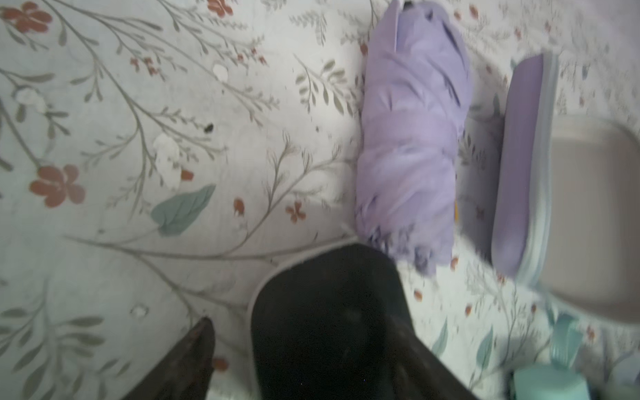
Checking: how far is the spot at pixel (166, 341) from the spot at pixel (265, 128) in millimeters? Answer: 107 mm.
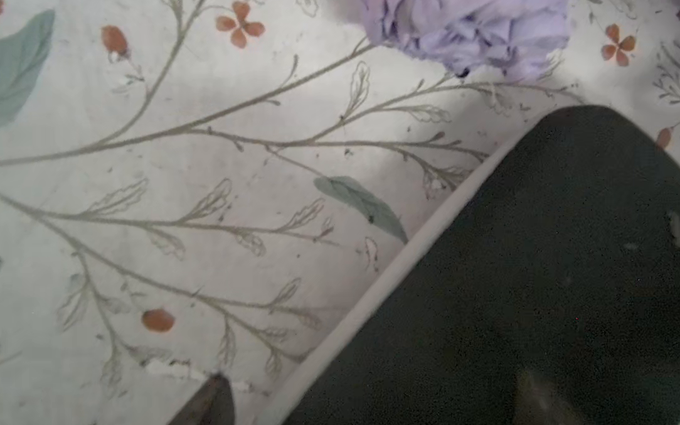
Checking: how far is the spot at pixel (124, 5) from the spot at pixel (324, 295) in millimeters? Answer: 90 mm.
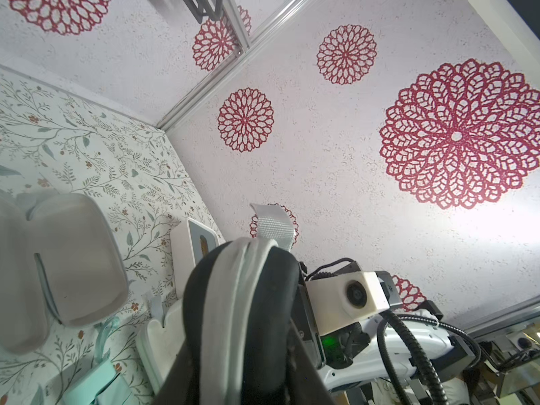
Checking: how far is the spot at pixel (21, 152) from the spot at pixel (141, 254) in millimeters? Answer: 236 mm.
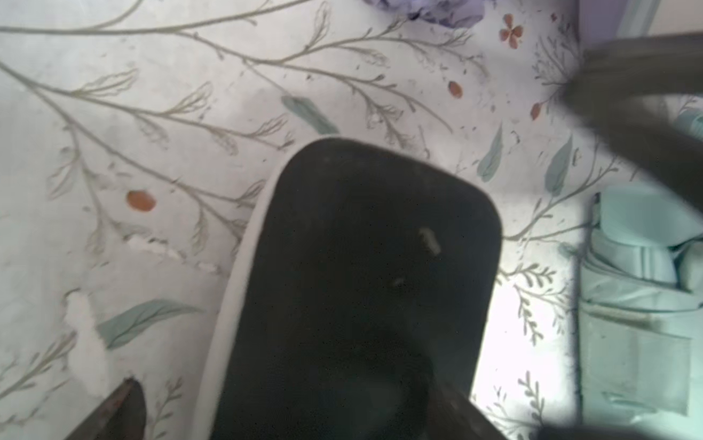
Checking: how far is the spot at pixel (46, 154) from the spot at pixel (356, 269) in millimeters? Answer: 86 mm.
